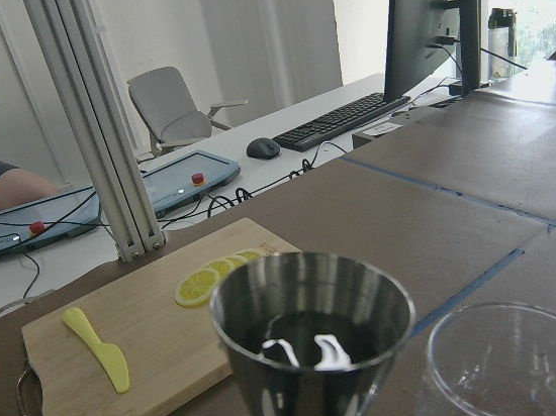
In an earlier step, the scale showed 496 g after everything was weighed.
whats closer to the camera the spot at column 323, row 341 or the spot at column 433, row 99
Use a full sentence.
Between the spot at column 433, row 99 and the spot at column 323, row 341, the nearer to the camera turns out to be the spot at column 323, row 341.
What's the camera depth reading for the spot at column 508, row 339? Use a full sentence.
The depth of the spot at column 508, row 339 is 20.6 centimeters.
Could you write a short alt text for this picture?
A metal cup and a clear glass stand near a wooden board with lemon slices and a yellow knife, with a desk and computer behind.
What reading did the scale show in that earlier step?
The scale showed 496 g.
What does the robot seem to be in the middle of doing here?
Probably preparing a drink
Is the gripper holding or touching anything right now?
Can't tell; no gripper fingers visible
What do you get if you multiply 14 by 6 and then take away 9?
75
Need to know the nearer one: the spot at column 544, row 307 or the jigger seen at column 311, row 334. Use a full sentence.
Weighing the spot at column 544, row 307 against the jigger seen at column 311, row 334 for camera distance, the nearer is the jigger seen at column 311, row 334.
